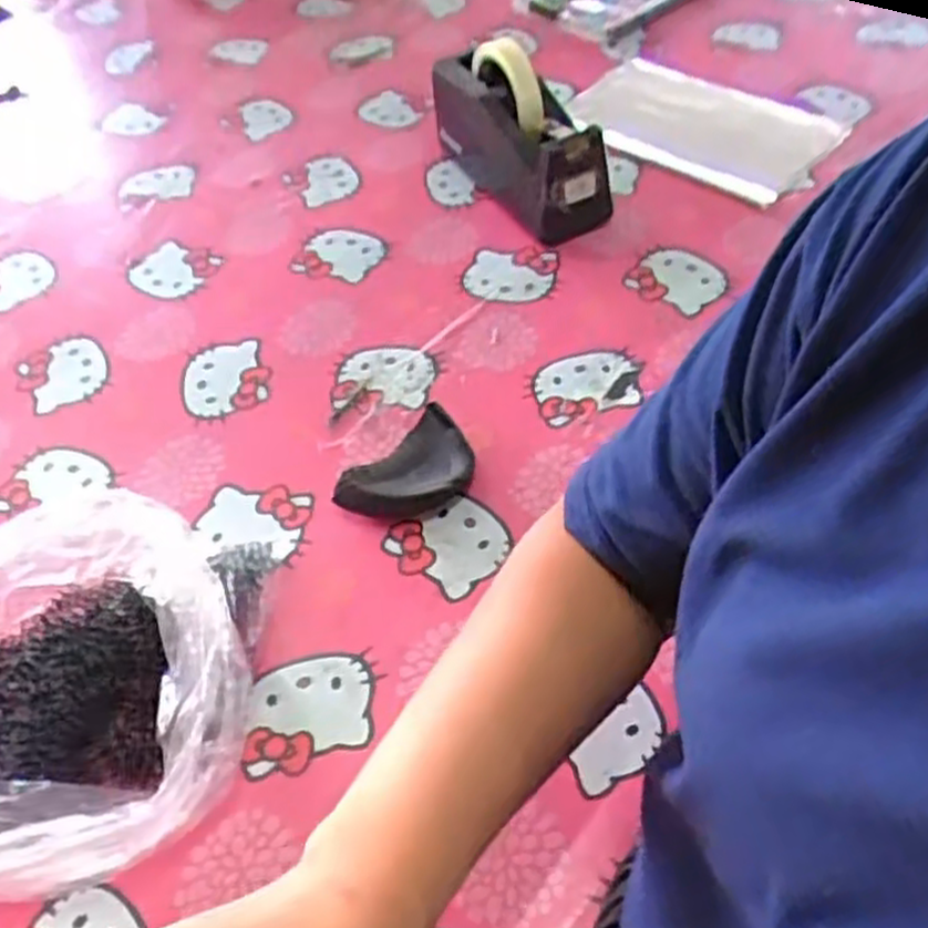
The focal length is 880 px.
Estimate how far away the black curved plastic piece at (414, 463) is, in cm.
62.5
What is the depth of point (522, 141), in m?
0.774
